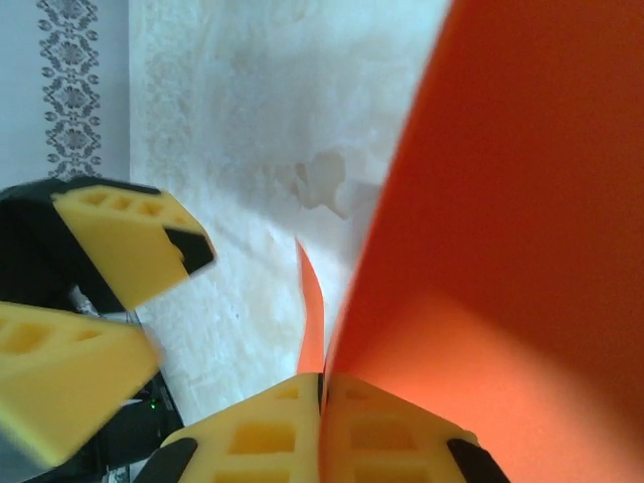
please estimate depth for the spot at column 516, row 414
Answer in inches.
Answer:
3.9 inches
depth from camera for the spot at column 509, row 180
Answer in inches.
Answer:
3.8 inches
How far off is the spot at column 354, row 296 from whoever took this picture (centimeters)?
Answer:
15.1 centimeters
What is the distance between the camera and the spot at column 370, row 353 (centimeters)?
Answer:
14.1 centimeters
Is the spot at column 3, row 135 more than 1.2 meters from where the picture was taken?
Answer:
No
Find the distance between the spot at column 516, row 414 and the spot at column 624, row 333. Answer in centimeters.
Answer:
3.3 centimeters
